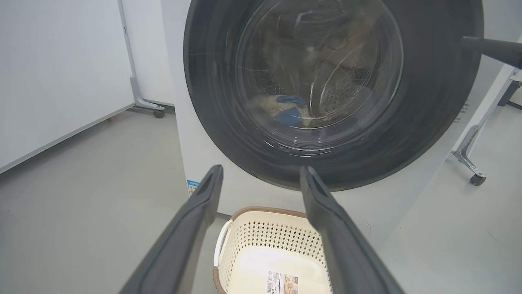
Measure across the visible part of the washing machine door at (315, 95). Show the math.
Real size ≈ 45.9 cm
Edge pixels: (189, 95), (467, 95)
Size in pixels = 467 - 189 = 278 px
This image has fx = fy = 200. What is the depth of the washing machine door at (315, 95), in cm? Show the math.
Distance = focal length · real size / size in pixels = 200 · 45.9 / 278 = 33.0 cm
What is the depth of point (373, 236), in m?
0.53
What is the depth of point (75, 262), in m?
0.51
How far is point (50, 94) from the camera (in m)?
0.81
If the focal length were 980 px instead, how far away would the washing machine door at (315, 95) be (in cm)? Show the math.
Distance = focal length · real size / size in pixels = 980 · 45.9 / 278 = 161.8 cm
